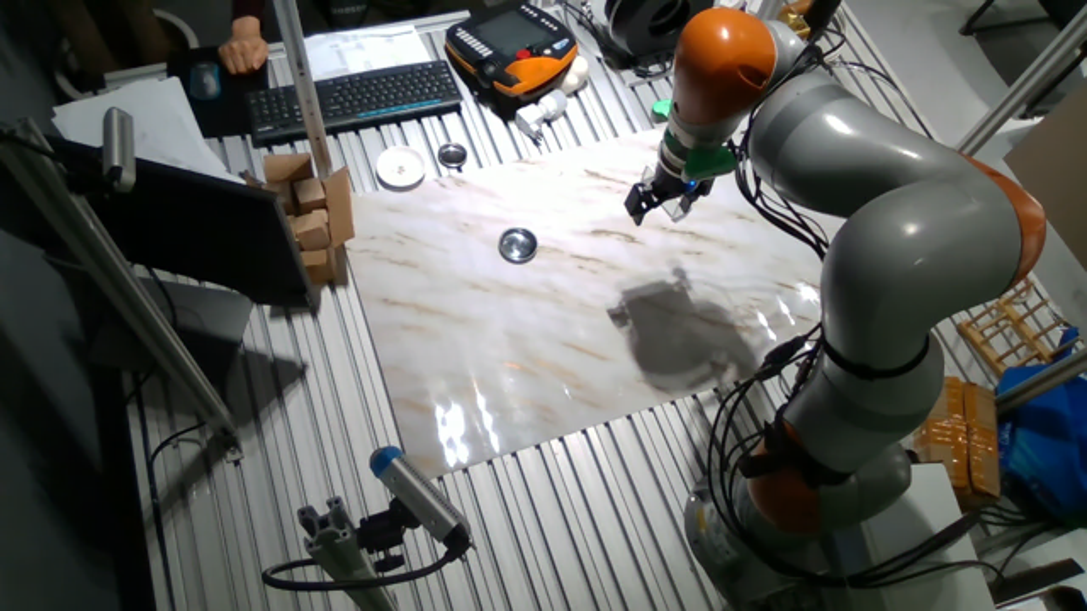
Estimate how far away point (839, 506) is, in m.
0.936
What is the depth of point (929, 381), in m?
0.812
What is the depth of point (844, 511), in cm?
94.3
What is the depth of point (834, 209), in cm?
85.6
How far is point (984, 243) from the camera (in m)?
0.698
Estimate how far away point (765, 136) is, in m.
0.874
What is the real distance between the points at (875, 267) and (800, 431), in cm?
28.5
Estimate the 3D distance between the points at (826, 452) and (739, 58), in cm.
48.4
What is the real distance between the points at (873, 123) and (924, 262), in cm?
19.9
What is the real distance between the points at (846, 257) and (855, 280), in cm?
2.4
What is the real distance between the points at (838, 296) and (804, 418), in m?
0.225
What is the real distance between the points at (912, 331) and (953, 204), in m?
0.124
